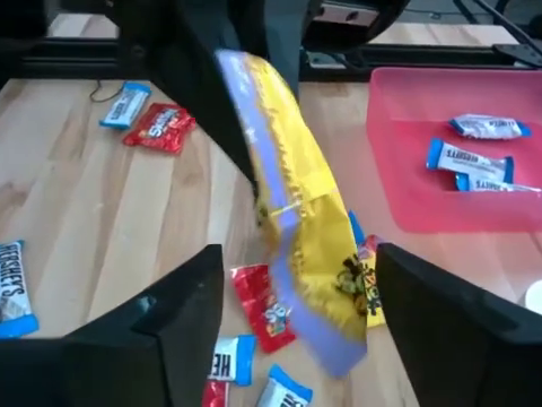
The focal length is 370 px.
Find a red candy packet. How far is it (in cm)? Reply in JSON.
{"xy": [265, 311], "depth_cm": 28.3}
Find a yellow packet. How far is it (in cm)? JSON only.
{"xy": [305, 221], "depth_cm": 9.7}
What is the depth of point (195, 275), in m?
0.080
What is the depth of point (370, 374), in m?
0.263
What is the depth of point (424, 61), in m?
0.540
